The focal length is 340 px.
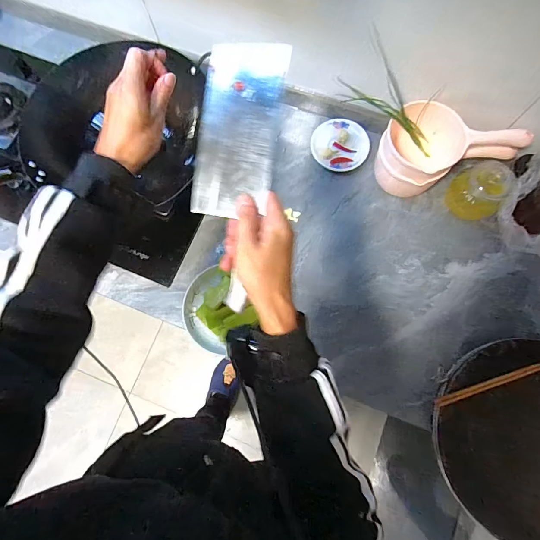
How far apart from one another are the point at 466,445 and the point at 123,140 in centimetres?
89.2

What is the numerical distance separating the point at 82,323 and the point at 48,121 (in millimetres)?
487

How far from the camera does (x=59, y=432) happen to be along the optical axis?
1.261 metres

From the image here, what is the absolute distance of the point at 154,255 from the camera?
73.9cm

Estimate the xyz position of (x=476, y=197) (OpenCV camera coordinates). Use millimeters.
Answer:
(399, -139, 659)

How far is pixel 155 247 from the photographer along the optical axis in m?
0.741

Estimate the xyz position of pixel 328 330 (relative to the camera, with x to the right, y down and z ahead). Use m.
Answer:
(0.121, 0.124, 0.704)

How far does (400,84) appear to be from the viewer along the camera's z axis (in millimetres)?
643

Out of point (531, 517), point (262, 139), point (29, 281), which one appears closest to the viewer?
point (29, 281)

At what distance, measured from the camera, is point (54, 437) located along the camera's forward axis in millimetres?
1249

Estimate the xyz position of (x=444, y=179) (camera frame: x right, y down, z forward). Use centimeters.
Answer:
(37.0, -19.1, 72.2)

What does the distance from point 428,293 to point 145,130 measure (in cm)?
59.7

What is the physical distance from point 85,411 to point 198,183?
4.194ft

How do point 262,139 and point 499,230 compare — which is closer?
point 262,139

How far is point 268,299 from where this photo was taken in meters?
0.348

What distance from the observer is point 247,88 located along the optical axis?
14.59 inches

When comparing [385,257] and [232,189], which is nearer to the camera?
[232,189]

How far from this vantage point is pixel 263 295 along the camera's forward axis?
0.348 meters

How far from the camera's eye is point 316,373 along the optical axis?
353mm

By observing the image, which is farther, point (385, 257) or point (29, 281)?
point (385, 257)

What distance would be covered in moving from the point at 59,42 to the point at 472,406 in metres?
1.350

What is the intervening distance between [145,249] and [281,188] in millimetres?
324

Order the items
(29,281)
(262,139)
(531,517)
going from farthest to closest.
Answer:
(531,517) → (262,139) → (29,281)
